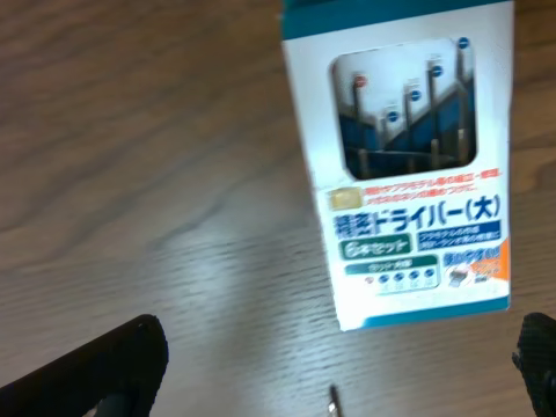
[request] Report the screwdriver box at pixel (401,64)'s offset above or below the gripper's aim line in the gripper frame. Answer in inches. Answer in JSON. Count up as positive.
[reply] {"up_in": 2.4}
[request] Quick one: is the screwdriver box at pixel (401,64) leftward of the tool tip? Answer in JSON.
[reply] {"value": false}
[request] How far does the hand have to reach forward to get level with the screwdriver box at pixel (401,64) in inches? Answer in JSON.
[reply] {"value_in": 3.1}
